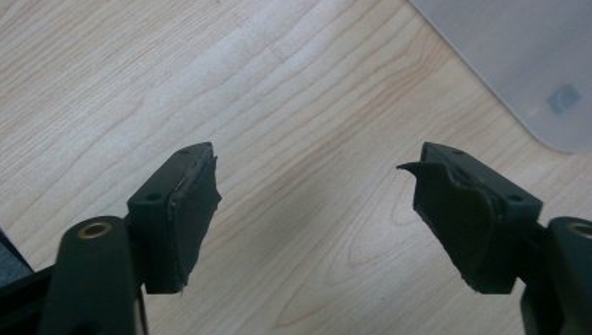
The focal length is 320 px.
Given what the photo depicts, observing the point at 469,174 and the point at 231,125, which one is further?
the point at 231,125

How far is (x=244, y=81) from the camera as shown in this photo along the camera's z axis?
0.16 meters

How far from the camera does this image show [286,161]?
0.16 meters

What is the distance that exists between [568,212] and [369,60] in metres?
0.13

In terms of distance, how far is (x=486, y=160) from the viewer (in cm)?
16.5

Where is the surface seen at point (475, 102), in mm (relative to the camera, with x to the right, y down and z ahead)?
(96, -35, 168)

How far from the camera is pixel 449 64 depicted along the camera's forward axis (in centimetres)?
17.0

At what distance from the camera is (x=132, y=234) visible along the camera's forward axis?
0.07m

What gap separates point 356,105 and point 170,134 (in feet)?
0.32

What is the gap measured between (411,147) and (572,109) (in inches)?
3.60

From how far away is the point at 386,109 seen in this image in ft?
0.54

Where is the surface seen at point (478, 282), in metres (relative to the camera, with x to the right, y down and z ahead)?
(0.045, 0.028, 0.077)

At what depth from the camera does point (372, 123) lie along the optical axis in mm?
164

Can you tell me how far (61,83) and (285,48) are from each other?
0.379 feet

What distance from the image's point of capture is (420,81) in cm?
16.8

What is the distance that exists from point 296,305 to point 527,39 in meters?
0.19

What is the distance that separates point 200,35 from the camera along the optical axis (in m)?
0.17

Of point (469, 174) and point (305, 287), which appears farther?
point (305, 287)

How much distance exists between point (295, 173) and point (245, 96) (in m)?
0.05

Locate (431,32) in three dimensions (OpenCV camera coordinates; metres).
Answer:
(0.074, -0.074, 0.172)
